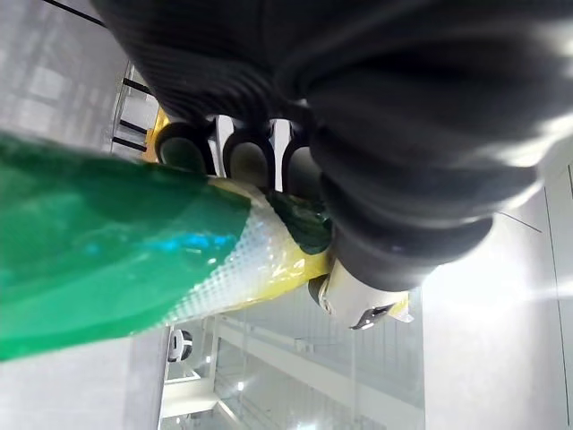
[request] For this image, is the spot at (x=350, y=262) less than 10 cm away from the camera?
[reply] Yes.
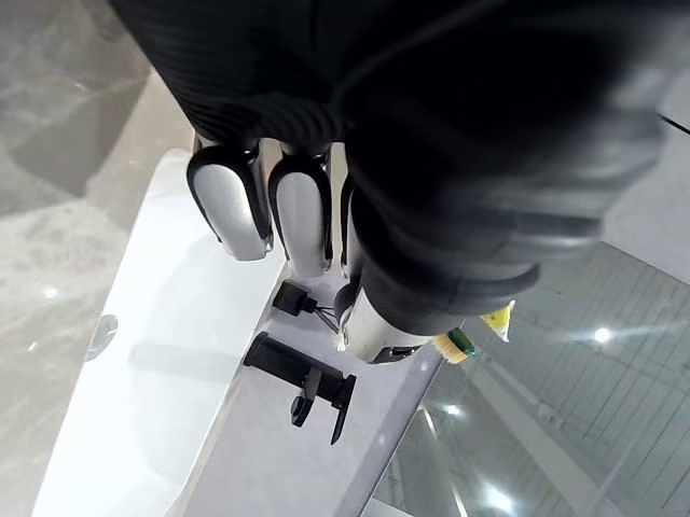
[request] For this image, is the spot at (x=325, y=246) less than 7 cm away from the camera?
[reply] No.
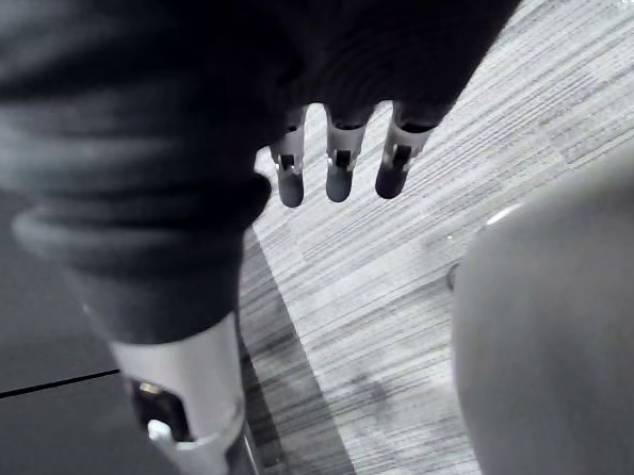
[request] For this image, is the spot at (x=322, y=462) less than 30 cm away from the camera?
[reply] No.
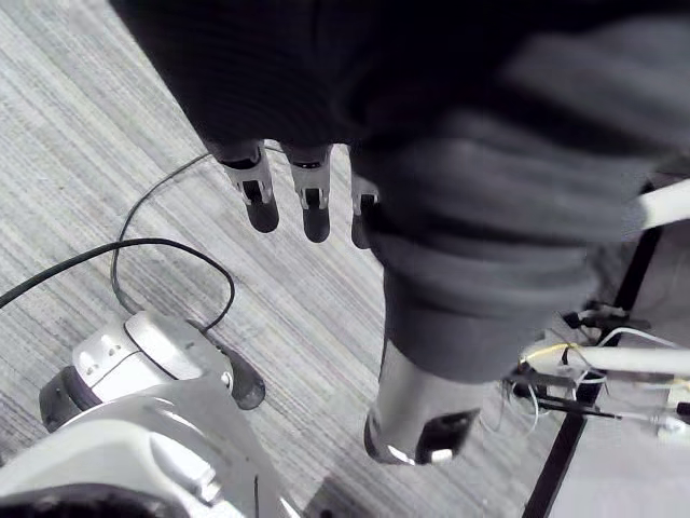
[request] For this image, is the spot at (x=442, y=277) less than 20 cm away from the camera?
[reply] Yes.
